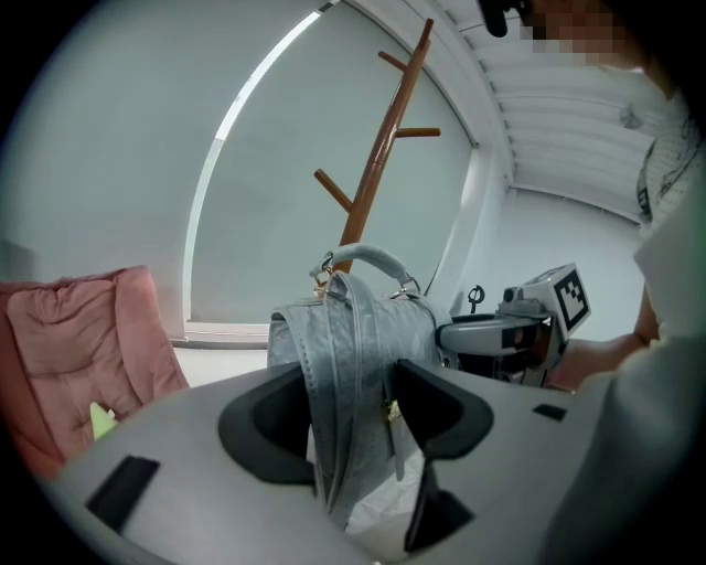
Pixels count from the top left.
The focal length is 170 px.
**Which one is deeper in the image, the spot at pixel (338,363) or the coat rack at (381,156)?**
the coat rack at (381,156)

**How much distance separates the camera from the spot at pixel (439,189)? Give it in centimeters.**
112.8 cm

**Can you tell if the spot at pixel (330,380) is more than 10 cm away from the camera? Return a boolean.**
false

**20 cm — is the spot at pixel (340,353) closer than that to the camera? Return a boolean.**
true

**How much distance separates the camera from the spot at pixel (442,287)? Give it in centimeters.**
148.7 cm

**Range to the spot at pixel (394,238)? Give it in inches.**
40.2 in

